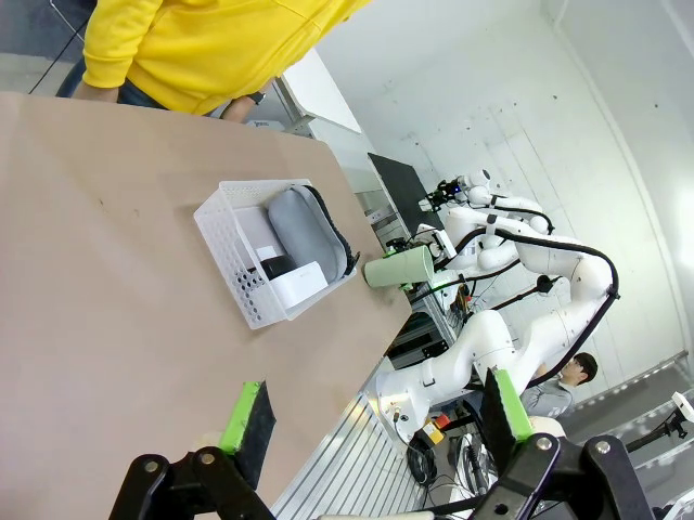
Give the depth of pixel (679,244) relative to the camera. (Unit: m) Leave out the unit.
2.186

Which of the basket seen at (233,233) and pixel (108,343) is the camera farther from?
basket seen at (233,233)

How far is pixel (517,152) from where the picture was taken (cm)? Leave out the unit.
262.4

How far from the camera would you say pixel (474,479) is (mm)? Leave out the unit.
1099

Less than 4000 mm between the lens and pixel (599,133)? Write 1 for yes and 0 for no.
1

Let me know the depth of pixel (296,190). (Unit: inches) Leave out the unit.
27.3

